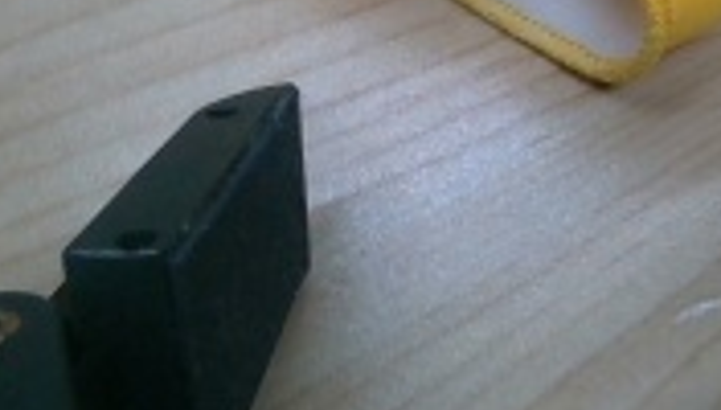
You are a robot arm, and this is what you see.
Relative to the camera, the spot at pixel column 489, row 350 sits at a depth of 10.4 cm.
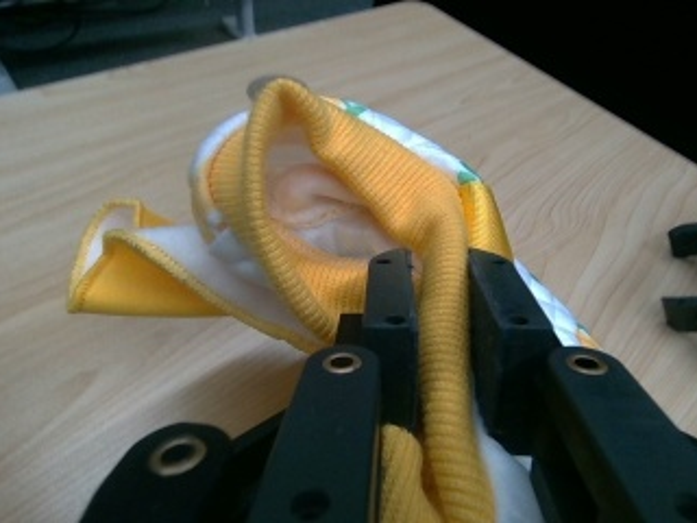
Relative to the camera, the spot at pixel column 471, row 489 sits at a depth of 6.9 cm.
